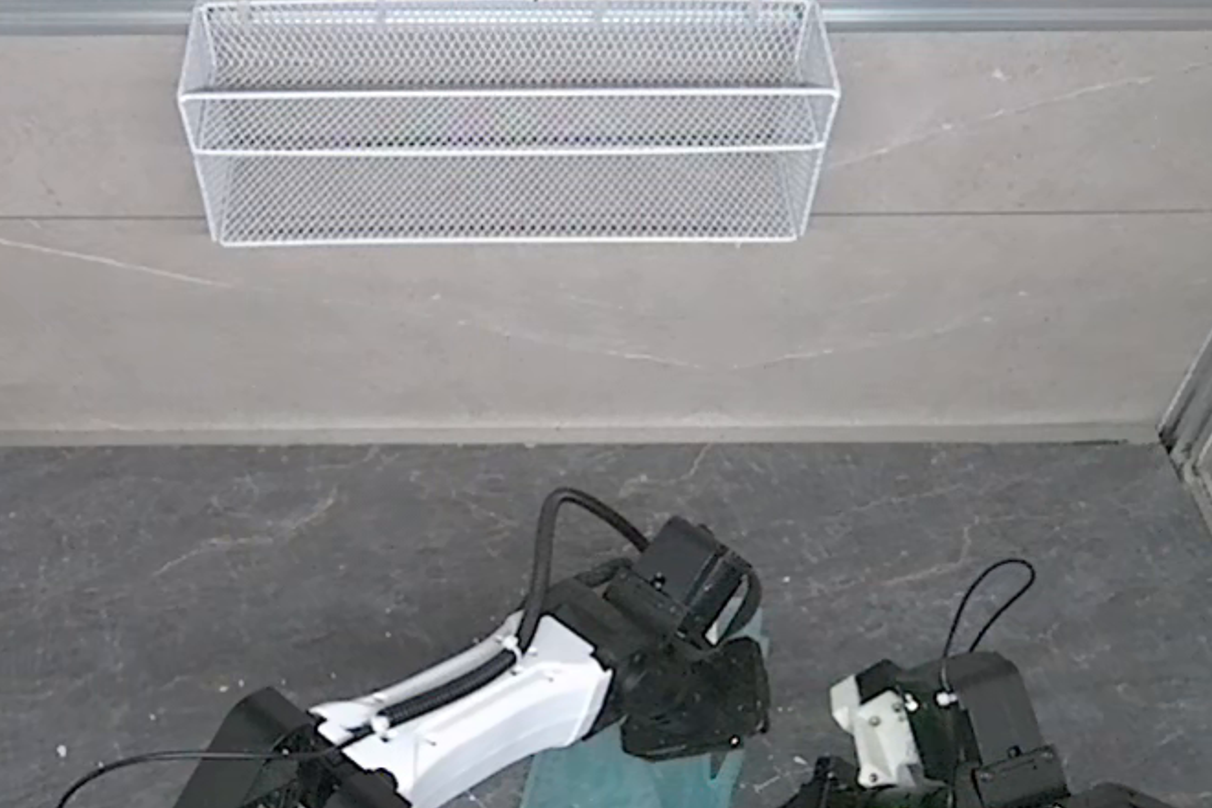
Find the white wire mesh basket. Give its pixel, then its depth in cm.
(595, 142), 90.1 cm
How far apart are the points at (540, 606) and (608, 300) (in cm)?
49.8
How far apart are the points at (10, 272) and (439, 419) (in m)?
0.398
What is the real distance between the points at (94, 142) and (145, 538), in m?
0.332
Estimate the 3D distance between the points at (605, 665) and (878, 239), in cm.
57.6
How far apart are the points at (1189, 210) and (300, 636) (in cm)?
80.5
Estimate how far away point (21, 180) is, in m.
1.062
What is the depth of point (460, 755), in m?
0.622
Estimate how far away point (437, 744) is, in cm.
61.6
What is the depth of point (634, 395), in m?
1.239
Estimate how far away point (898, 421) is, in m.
1.263
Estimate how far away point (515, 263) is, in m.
1.127
